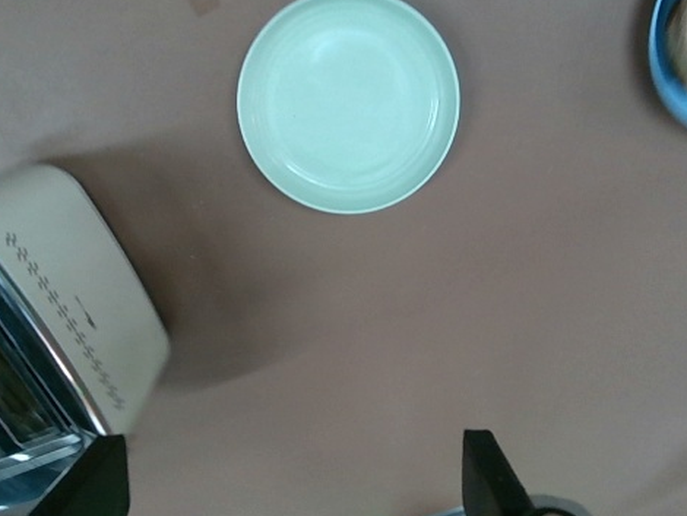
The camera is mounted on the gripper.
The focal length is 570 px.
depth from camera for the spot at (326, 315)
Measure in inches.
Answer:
23.9 in
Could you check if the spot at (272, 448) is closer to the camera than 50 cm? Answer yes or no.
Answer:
no
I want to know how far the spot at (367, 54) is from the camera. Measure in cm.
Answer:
49.9 cm
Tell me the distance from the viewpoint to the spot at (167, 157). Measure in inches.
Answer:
21.3 in
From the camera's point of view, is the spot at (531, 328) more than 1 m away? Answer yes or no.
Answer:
no
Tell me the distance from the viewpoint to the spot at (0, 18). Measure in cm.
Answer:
49.1 cm
